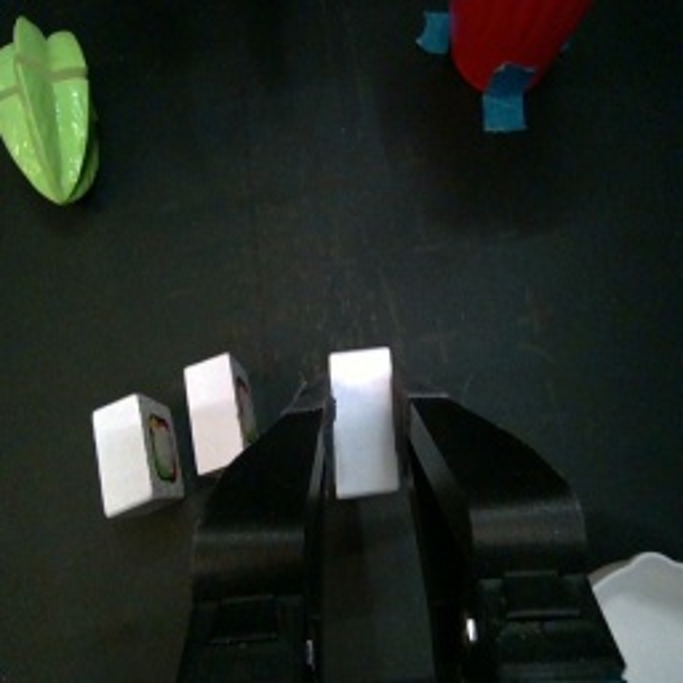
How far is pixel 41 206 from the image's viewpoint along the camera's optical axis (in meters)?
0.243

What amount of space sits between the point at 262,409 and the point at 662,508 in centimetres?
20.4

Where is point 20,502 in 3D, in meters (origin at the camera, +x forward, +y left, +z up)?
(0.205, 0.160, -0.061)

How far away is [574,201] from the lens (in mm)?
246

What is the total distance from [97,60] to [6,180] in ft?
0.260

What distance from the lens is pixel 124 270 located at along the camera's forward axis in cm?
23.4

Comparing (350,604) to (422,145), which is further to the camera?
(422,145)

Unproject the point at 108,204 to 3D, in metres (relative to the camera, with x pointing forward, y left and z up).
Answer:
(0.244, 0.138, 0.059)

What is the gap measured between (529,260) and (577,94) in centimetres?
9.7

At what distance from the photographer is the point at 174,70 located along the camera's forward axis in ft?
0.872

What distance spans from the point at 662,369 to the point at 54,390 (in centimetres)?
32.4

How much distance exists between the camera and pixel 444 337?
22.7 cm

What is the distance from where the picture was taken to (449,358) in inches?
8.82

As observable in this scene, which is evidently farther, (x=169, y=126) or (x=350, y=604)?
(x=169, y=126)

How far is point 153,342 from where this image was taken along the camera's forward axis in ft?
0.738

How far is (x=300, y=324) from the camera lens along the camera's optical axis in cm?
22.8

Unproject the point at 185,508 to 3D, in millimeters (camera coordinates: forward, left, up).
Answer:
(206, 78, -63)

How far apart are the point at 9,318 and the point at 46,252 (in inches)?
1.31

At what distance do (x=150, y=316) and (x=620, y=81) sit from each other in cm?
30.8

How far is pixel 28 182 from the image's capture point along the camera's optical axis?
24.6cm

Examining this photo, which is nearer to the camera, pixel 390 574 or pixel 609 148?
pixel 390 574
